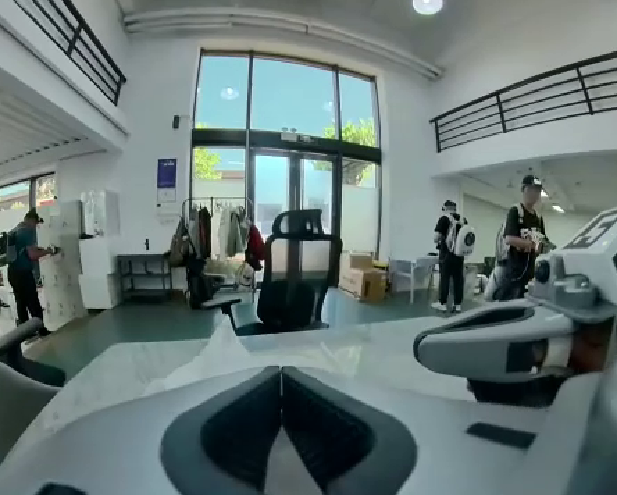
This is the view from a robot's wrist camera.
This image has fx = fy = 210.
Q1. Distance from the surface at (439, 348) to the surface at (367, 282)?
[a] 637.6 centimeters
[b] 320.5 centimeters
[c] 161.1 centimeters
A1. b

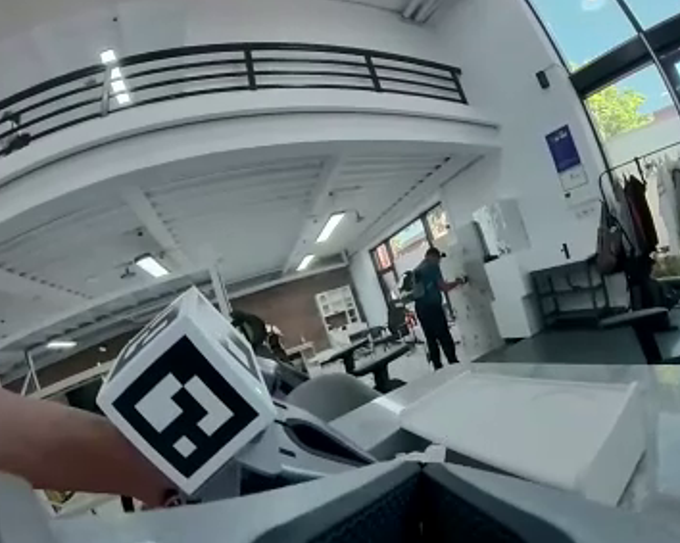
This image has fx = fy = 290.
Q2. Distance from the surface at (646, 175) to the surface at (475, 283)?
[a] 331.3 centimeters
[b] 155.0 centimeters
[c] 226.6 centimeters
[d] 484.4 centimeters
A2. c

